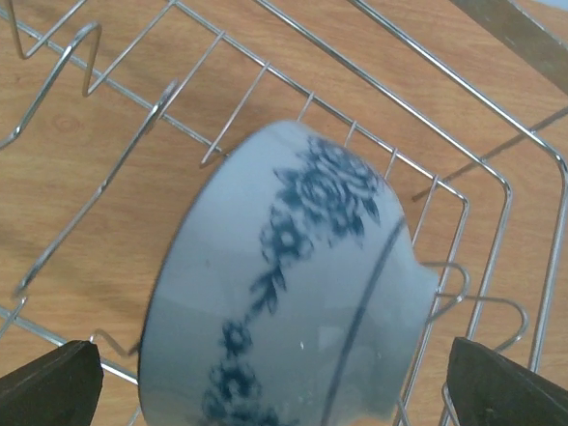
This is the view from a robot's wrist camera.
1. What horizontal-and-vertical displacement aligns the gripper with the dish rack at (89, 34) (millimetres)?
Left: 103 millimeters / up: 78 millimeters
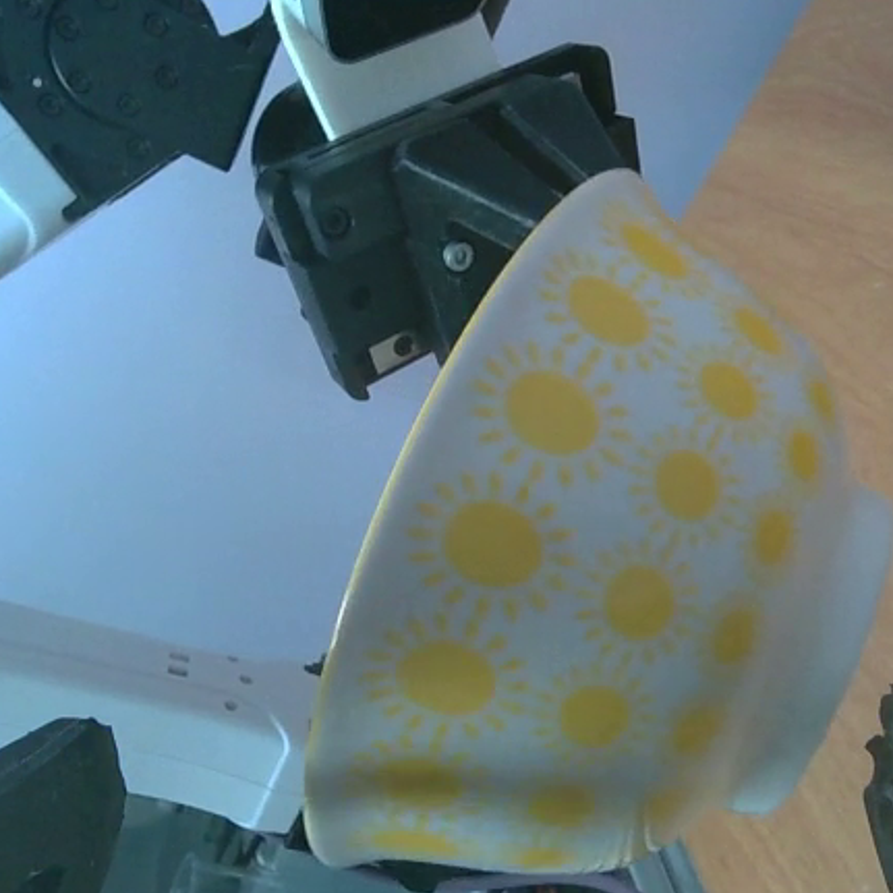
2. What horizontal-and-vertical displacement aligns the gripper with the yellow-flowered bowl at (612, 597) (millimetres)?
Right: 13 millimeters / up: 20 millimeters
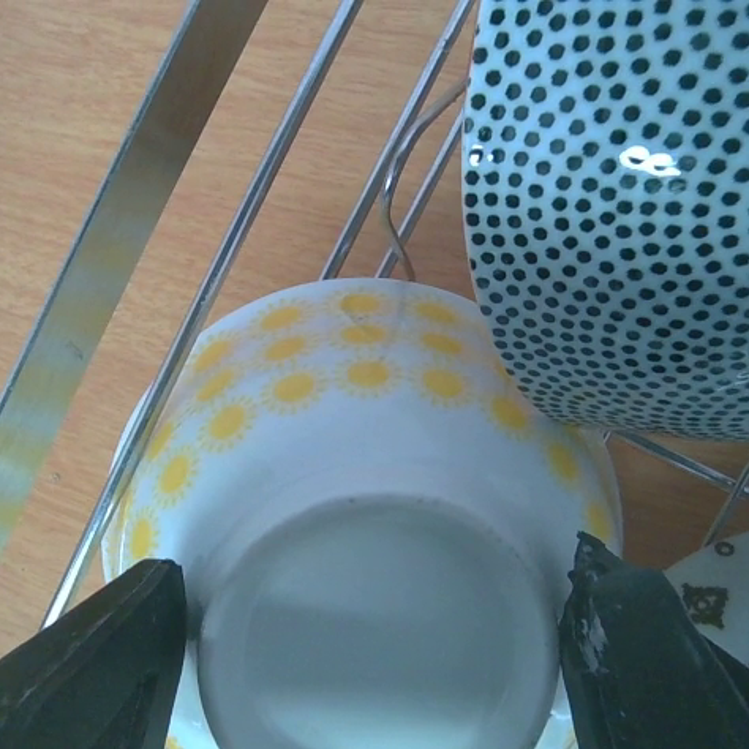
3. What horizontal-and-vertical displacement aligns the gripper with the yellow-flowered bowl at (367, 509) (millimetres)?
Left: 1 millimeter / up: 15 millimeters
